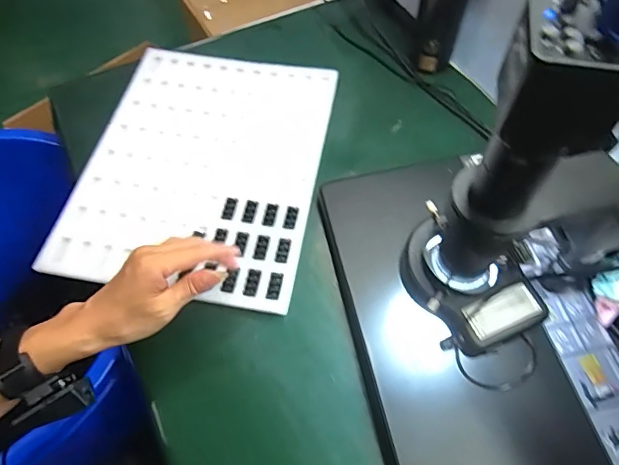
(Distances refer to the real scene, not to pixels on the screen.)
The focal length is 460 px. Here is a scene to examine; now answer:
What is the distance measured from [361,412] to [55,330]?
0.983 ft

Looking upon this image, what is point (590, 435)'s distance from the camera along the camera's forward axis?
0.42m

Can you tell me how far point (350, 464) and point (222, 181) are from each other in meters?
0.36

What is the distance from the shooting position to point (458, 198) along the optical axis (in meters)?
0.30

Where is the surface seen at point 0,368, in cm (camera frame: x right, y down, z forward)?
(-26.6, 11.7, 39.6)

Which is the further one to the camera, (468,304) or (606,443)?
(606,443)

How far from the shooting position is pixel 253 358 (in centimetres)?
49.1

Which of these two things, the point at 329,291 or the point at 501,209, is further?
the point at 329,291

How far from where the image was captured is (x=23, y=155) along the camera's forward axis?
0.76 metres

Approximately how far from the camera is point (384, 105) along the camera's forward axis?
2.202ft

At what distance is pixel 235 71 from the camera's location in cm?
69.5

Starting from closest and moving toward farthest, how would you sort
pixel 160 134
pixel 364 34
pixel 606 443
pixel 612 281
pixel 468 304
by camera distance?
1. pixel 468 304
2. pixel 606 443
3. pixel 612 281
4. pixel 160 134
5. pixel 364 34

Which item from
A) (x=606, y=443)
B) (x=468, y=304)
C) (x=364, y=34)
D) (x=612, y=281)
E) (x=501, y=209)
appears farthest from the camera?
(x=364, y=34)

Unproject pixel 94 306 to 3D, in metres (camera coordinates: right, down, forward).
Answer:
(-0.198, 0.068, 0.424)

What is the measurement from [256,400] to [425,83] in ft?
1.63

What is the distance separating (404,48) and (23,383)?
25.62 inches

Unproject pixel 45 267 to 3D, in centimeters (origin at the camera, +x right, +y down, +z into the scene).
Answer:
(-30.1, 3.9, 52.6)

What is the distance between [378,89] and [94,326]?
506 mm

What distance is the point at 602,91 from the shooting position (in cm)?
19.5

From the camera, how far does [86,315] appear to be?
42.1 centimetres

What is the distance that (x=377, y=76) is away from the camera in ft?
2.31

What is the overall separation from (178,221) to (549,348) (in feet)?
1.43

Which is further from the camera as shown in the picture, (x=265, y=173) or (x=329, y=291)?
(x=265, y=173)
